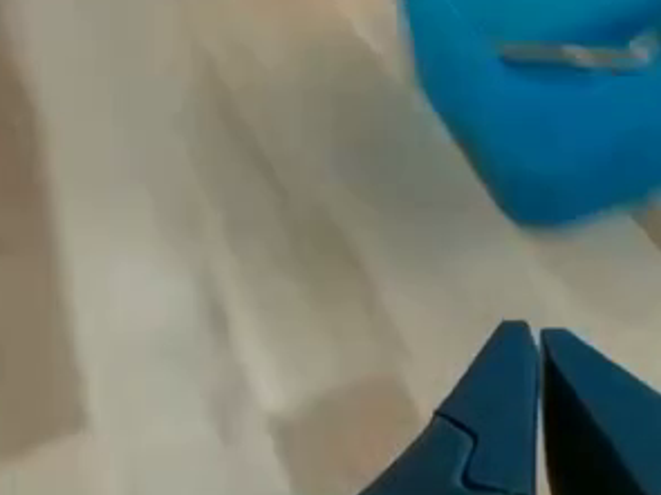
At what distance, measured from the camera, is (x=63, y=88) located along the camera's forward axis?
330mm

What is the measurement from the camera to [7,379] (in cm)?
23.3

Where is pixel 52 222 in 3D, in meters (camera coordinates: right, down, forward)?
(-0.093, -0.009, 0.275)

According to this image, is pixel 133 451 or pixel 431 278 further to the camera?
pixel 431 278

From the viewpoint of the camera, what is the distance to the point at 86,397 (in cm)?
22.4

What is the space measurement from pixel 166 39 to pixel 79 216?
0.361 feet

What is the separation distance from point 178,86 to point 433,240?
0.458 ft

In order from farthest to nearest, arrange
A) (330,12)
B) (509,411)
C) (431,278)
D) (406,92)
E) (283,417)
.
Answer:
1. (330,12)
2. (406,92)
3. (431,278)
4. (283,417)
5. (509,411)

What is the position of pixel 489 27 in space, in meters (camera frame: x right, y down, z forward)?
(0.066, -0.092, 0.295)

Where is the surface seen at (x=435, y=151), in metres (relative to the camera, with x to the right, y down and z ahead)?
(0.040, -0.036, 0.273)

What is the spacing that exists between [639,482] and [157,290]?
0.20 m

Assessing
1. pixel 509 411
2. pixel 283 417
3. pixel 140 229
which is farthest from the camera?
pixel 140 229

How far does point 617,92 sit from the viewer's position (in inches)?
7.44

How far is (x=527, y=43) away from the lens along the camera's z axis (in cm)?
29.8

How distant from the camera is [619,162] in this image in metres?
0.21

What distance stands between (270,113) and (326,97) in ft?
0.08

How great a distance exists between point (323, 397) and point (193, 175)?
0.357 feet

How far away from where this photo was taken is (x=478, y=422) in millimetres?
71

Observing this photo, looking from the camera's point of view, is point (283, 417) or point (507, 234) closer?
point (283, 417)

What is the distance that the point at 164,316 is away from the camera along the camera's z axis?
0.24 meters

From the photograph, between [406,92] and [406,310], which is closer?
[406,310]

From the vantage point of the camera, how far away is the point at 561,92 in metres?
0.19

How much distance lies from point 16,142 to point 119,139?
40mm
